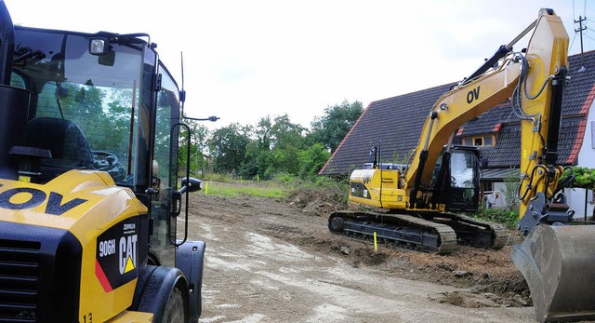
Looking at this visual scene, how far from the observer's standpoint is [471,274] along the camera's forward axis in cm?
941

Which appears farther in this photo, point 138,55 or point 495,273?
point 495,273

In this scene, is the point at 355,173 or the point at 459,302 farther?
the point at 355,173

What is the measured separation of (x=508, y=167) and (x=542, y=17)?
1505 centimetres

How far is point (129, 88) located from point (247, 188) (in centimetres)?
2449

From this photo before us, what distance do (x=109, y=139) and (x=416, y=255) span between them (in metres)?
8.75

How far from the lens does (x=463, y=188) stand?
509 inches

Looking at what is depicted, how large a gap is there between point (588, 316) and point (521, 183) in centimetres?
239

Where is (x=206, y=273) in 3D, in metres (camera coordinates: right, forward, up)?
(-1.46, 8.63, -1.80)

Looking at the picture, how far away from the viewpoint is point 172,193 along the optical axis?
4.38 meters

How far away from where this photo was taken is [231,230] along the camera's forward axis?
45.8 feet

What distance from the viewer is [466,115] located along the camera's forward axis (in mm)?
10352

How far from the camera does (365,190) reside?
13.6m

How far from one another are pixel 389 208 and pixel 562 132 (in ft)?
38.6

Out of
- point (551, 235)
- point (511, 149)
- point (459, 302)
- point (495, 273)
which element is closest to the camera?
point (551, 235)

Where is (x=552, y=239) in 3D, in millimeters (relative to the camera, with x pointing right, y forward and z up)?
(2627, 5508, -804)

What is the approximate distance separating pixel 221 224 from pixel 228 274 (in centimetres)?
618

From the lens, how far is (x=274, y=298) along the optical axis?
7.27 m

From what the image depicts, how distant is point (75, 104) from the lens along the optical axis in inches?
142

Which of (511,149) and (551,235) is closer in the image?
(551,235)

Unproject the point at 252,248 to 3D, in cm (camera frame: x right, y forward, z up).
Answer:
(-99, 1180, -193)

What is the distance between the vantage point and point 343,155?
98.6 feet

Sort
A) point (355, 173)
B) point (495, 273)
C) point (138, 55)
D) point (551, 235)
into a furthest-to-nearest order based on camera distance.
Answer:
point (355, 173) > point (495, 273) > point (551, 235) > point (138, 55)
